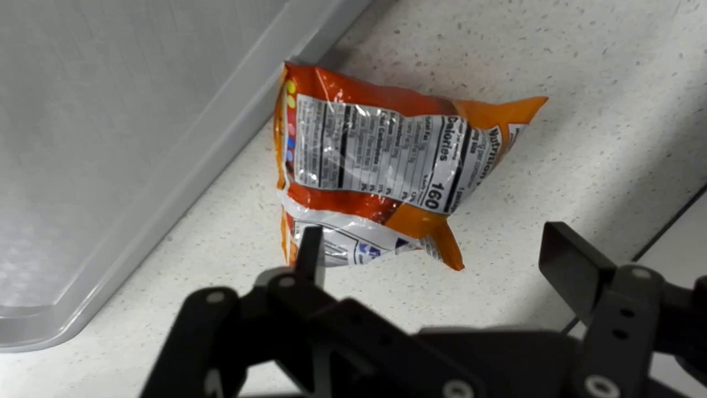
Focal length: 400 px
Query: Compute the depth of the grey tray at (100, 138) in camera coordinates.
1) 0.101m
2) 0.191m
3) 0.361m
Result: 2
Query: I want to know how far the orange snack bag at (381, 155) is from the grey tray at (100, 138).
1) 0.134m
2) 0.241m
Result: 1
Query: Depth estimate for point (152, 74), please.
1) 0.052m
2) 0.174m
3) 0.095m
4) 0.029m
Result: 2
Query: If I'm looking through this camera, how far away is point (380, 105)?
1) 0.164m
2) 0.059m
3) 0.098m
4) 0.035m
Result: 1
Query: From the camera's point of view, is point (586, 349) or the orange snack bag at (381, 155) farther away?
1) point (586, 349)
2) the orange snack bag at (381, 155)
Result: 2
Query: which one closer to camera, point (453, 209) or point (47, 187)?
1) point (47, 187)
2) point (453, 209)
Result: 2
Query: what depth is point (527, 83) at
1) 0.101m
2) 0.419m
3) 0.206m
Result: 3
Query: How far from the camera would you say point (547, 79) is?
1) 0.637m
2) 0.362m
3) 0.205m
Result: 3
